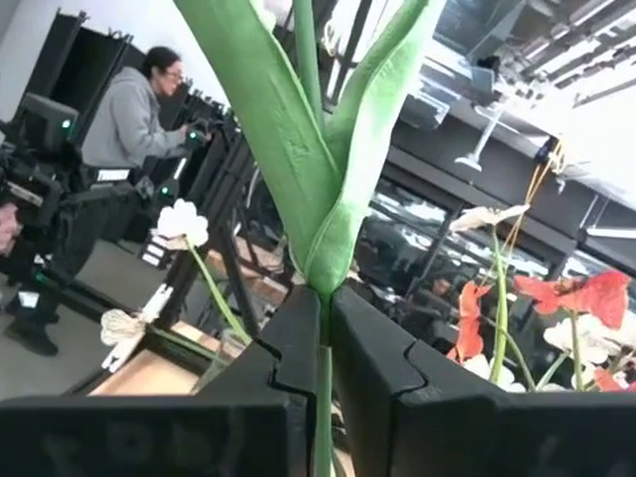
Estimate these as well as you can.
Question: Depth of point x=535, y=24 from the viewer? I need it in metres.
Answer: 2.72 meters.

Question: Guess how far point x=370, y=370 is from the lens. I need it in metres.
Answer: 0.07 meters.

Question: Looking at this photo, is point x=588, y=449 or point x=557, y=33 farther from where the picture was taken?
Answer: Point x=557, y=33.

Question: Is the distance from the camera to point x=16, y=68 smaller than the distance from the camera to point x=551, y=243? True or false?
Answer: True.

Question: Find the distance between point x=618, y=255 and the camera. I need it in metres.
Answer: 4.28 meters.

